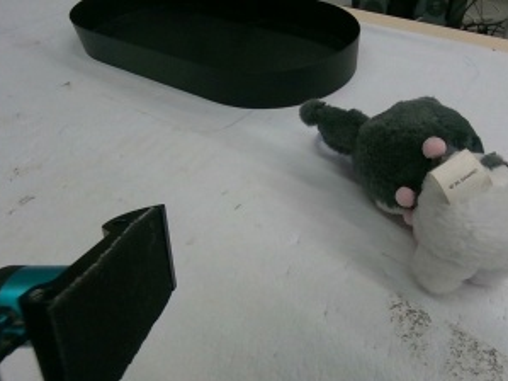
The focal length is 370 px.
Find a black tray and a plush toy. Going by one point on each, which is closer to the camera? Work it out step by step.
Black tray: pixel (254, 55), depth: about 34.0 cm
Plush toy: pixel (381, 140), depth: about 17.4 cm
Depths: 17.4 < 34.0
Closer: plush toy
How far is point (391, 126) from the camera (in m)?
0.173
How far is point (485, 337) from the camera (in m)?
0.154
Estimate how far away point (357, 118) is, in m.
0.201
